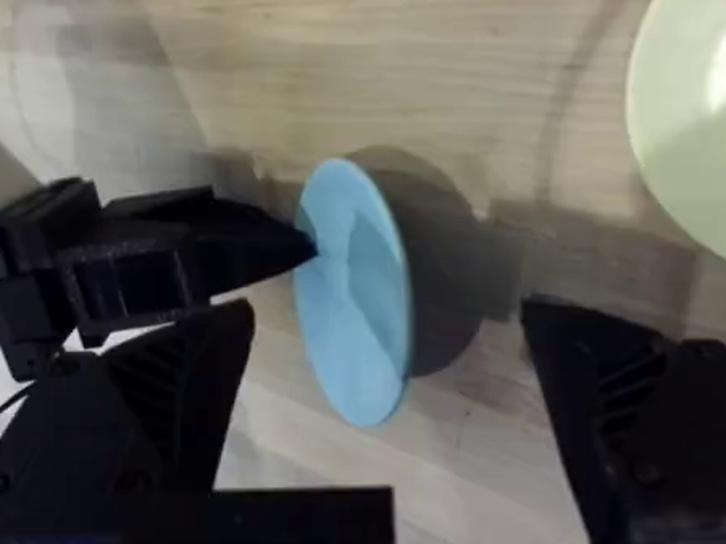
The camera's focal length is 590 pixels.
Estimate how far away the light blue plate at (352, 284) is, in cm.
24.4
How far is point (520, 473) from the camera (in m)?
0.269
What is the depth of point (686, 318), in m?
0.207
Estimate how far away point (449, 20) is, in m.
0.220
